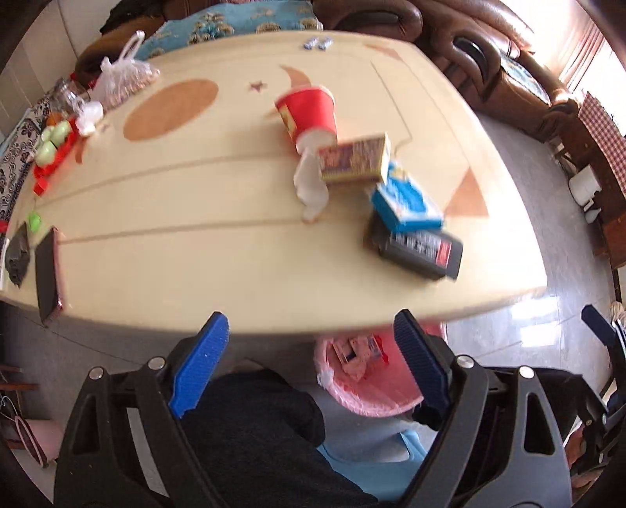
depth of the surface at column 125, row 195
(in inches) About 10.3 in
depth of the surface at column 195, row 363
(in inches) About 2.9 in
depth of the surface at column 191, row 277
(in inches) About 9.0 in
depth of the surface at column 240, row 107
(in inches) About 12.8 in
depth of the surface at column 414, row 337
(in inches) About 3.4 in
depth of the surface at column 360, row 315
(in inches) About 8.9 in
